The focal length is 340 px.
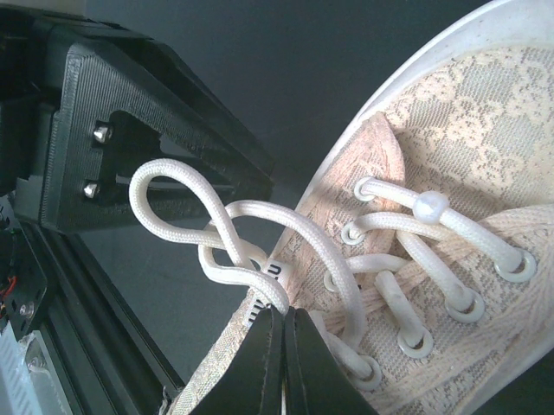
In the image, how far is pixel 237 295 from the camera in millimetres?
199

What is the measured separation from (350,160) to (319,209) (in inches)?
0.81

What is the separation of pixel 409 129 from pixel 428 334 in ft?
0.22

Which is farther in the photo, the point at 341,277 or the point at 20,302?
the point at 20,302

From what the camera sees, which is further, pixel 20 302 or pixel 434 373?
pixel 20 302

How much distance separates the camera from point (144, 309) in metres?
0.25

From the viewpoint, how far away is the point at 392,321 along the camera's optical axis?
9.2 centimetres

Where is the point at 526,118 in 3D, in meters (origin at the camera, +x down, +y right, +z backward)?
(-0.026, 0.073, -0.097)

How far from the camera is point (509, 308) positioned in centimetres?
8.3

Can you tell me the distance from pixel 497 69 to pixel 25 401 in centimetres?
41.6

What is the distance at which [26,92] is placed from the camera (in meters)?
0.10

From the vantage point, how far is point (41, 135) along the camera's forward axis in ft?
0.35

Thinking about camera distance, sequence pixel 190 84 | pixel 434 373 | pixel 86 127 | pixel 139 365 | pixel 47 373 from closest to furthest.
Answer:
1. pixel 434 373
2. pixel 86 127
3. pixel 190 84
4. pixel 139 365
5. pixel 47 373

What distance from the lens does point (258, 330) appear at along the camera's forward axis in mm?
77

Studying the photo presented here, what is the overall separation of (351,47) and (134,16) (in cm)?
27.9

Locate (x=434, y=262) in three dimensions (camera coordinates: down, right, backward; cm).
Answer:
(1.4, 4.3, -9.1)

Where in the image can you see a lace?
(325,259)

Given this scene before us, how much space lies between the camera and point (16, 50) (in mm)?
98
